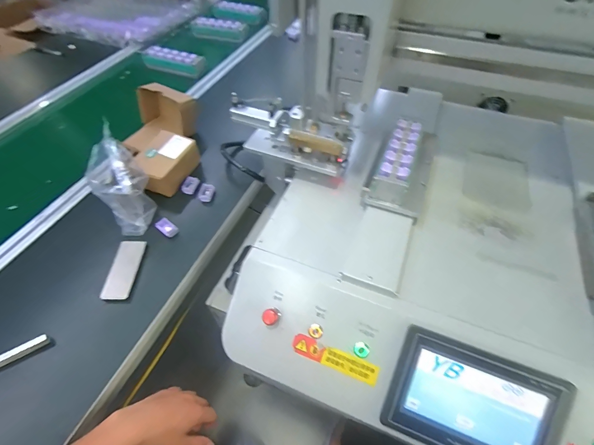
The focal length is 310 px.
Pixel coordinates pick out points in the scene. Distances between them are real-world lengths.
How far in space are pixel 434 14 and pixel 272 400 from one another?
1.147m

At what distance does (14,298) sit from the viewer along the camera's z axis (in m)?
0.538

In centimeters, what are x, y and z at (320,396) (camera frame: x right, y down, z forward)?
(3.4, 25.7, 45.9)

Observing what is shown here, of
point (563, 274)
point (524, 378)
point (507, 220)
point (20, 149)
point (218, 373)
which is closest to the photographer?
point (524, 378)

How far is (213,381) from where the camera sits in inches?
43.10

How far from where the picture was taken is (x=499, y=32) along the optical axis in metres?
0.430

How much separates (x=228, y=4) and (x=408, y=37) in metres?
0.993

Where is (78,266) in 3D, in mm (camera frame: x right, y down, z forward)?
(-414, 84, 592)

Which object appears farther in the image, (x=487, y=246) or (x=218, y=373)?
(x=218, y=373)

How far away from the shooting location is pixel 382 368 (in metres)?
0.442

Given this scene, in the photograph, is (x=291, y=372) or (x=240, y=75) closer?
(x=291, y=372)

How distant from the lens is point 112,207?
2.061ft

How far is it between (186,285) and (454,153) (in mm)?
579

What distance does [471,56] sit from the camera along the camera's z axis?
467 mm

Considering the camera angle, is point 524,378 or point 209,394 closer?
point 524,378

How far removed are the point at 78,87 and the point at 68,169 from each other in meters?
0.248

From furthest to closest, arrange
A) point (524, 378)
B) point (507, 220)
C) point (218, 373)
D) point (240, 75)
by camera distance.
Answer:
1. point (218, 373)
2. point (240, 75)
3. point (507, 220)
4. point (524, 378)

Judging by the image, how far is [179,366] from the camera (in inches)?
42.06

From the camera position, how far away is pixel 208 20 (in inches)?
42.54

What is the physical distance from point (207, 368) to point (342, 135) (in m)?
0.957

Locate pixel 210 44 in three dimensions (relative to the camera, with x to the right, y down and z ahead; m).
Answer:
(-0.309, -0.638, 1.117)

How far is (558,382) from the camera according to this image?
386mm

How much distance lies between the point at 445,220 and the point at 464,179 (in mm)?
109
